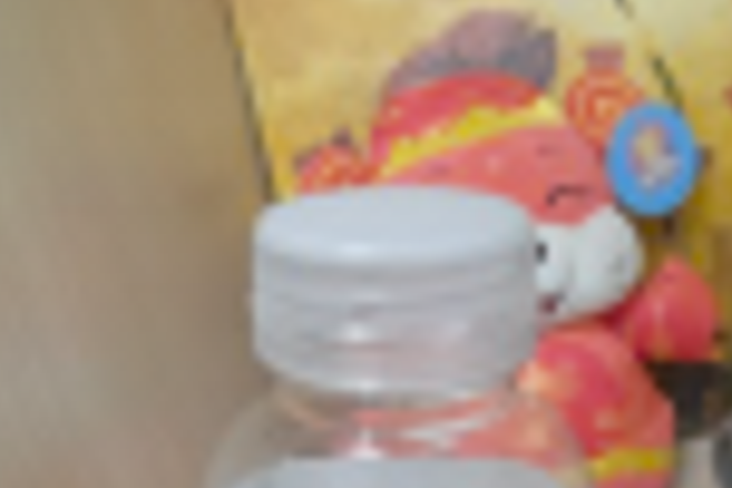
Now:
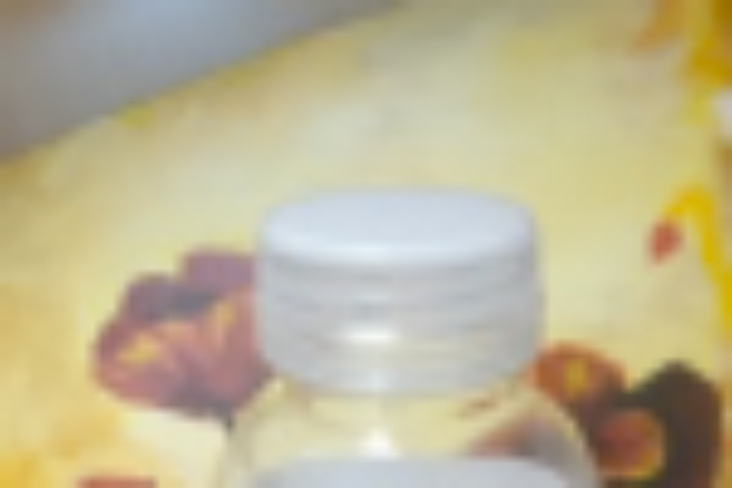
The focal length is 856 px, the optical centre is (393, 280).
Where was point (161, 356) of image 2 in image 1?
out of view
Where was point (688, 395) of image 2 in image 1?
out of view
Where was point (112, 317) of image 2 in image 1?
out of view
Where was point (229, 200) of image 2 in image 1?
out of view
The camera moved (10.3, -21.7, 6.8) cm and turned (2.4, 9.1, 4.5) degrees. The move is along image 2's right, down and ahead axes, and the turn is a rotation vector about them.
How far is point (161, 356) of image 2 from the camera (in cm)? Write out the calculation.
In image 1: out of view, so can't triangulate
Depth by eye ~ 37.1 cm
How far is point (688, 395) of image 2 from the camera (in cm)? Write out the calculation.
In image 1: out of view, so can't triangulate
Depth by eye ~ 35.5 cm
